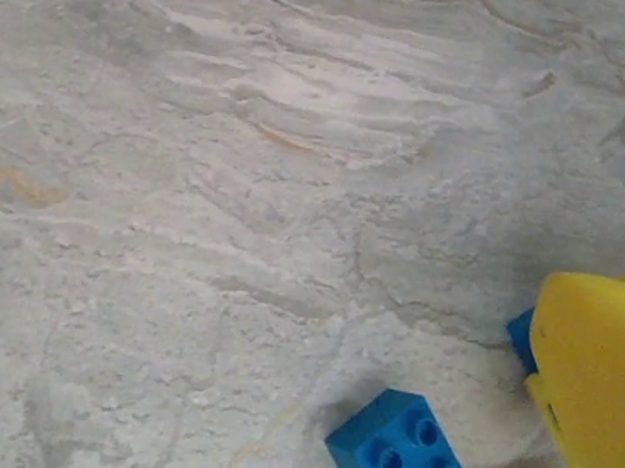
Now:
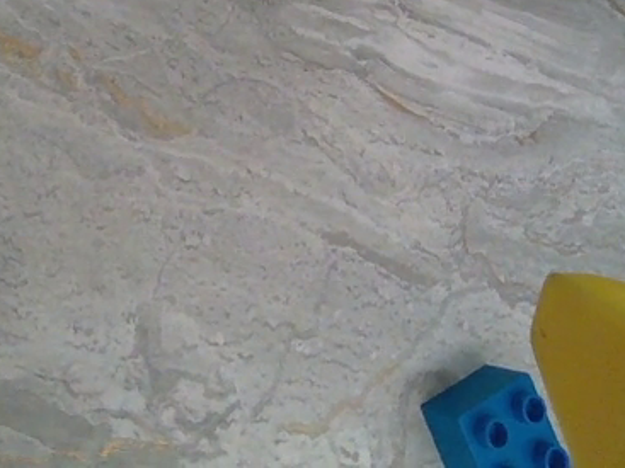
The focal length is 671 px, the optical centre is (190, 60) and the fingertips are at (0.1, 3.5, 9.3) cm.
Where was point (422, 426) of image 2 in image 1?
[327, 460]
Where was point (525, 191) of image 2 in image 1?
[416, 209]
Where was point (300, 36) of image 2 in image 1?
[176, 84]
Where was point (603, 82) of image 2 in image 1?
[488, 90]
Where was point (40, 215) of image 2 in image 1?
out of view
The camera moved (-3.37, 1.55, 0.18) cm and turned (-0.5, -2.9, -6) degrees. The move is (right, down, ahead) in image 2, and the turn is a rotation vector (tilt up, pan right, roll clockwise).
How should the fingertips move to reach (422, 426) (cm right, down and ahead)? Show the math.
Match in image 1: (327, 460)
Lens distortion: small
With the camera's turn undone = (327, 460) rotated by (0.5, 2.9, 6) degrees = (319, 470)
Parallax in x = 319 - 422 = -103 px
Pixels from centre = 319 - 190 = 129 px
Depth = (focal length * move right - pixels from centre * move ahead) / parallax = (671 * (-3.37) - 129 * 0.18) / (-103) = (-2261.27 - 23.22) / (-103) = -2284.49 / (-103) = 22.2 cm
Right of the camera: about 7.7 cm
Down from the camera: about 12.3 cm
Offset = (right, down, depth) - fingertips = (7.7, 12.3, 22.2) - (0.1, 3.5, 9.3) = (7.6, 8.8, 12.9) cm
Between the fingers? no
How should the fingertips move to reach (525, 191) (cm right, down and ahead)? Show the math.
Match in image 1: (416, 209)
Lens distortion: small
With the camera's turn undone = (416, 209) rotated by (0.5, 2.9, 6) degrees = (437, 230)
Parallax in x = 437 - 525 = -88 px
Pixels from centre = 437 - 190 = 247 px
Depth = (focal length * move right - pixels from centre * move ahead) / parallax = (671 * (-3.37) - 247 * 0.18) / (-88) = (-2261.27 - 44.46) / (-88) = -2305.73 / (-88) = 26.2 cm
Right of the camera: about 13.3 cm
Down from the camera: about 5.1 cm
Offset = (right, down, depth) - fingertips = (13.3, 5.1, 26.2) - (0.1, 3.5, 9.3) = (13.2, 1.6, 16.9) cm
Between the fingers? no
